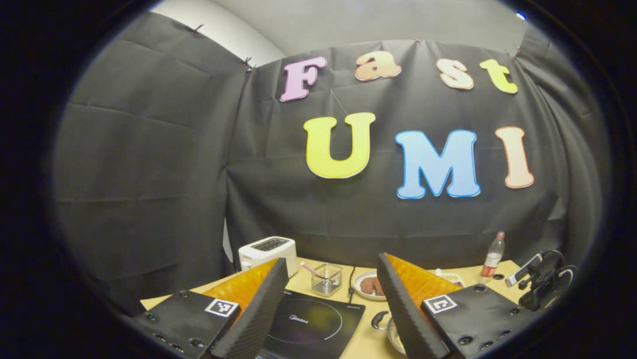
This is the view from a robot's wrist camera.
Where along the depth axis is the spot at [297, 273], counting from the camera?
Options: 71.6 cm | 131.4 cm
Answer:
71.6 cm
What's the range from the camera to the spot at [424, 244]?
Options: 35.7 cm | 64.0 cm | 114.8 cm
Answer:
64.0 cm
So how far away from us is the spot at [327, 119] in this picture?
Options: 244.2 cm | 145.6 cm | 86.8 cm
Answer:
86.8 cm
